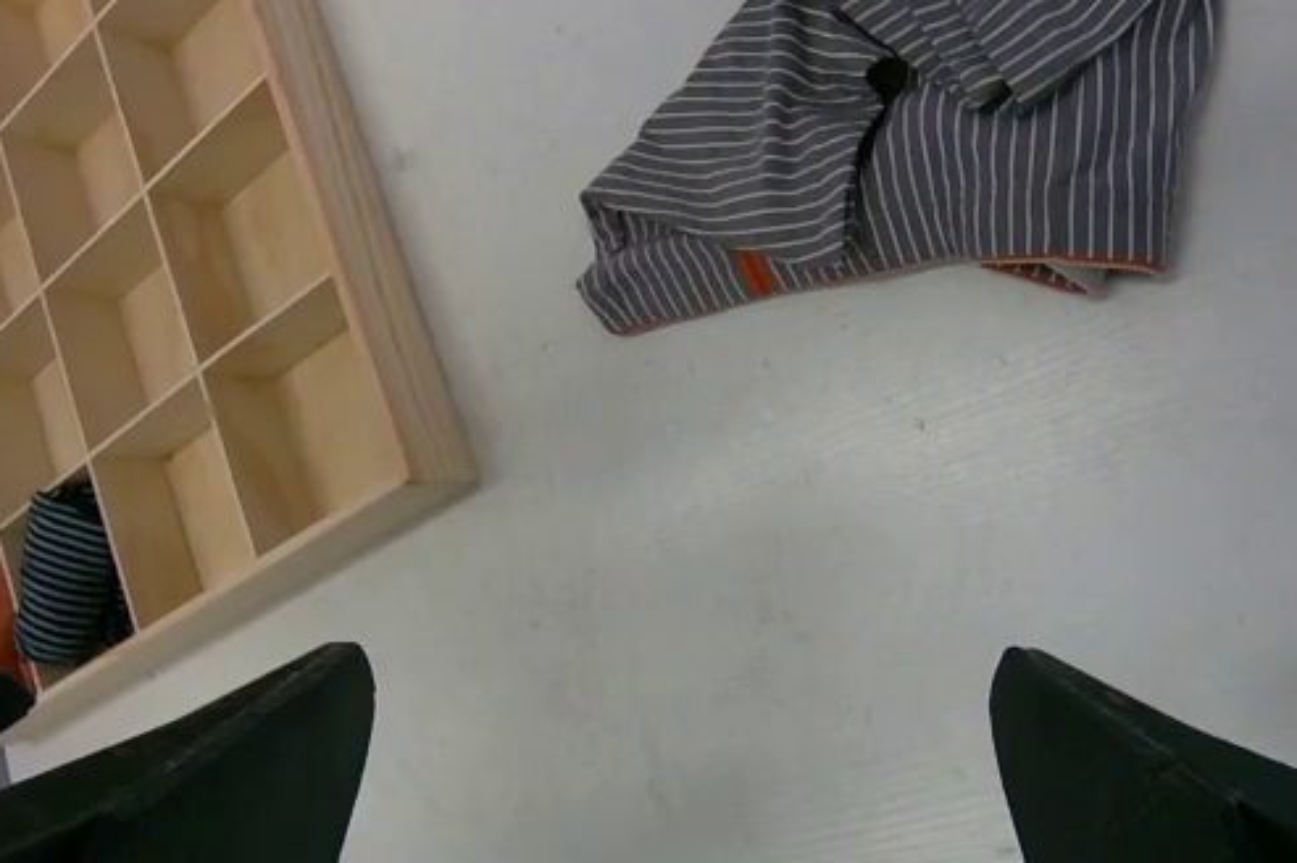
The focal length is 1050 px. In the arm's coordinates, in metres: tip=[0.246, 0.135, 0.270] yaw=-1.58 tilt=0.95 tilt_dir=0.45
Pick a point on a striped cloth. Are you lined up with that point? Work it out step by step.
Striped cloth: pixel (953, 77)
Spot straight below the gripper: (1059, 557)
Gap right in the picture ≈ -0.034 m
Gap up in the picture ≈ 0.169 m
Picture right, in the arm's axes = (cos(yaw), sin(yaw)) = (cos(-1.58), sin(-1.58)) = (-0.009, -1.000)
Picture up, in the arm's axes = (-sin(yaw), cos(yaw)) = (1.000, -0.009)
Move = gap right · picture right + gap up · picture up = -0.034 · (-0.009, -1.000) + 0.169 · (1.000, -0.009) = (0.169, 0.032) m
New position = tip + move = (0.246, 0.135) + (0.169, 0.032) = (0.415, 0.167) m
Distance to move = √(0.169² + 0.032²) = 0.172 m
Lined up (within 0.02 m)? 0.172 ≥ 0.02, so no
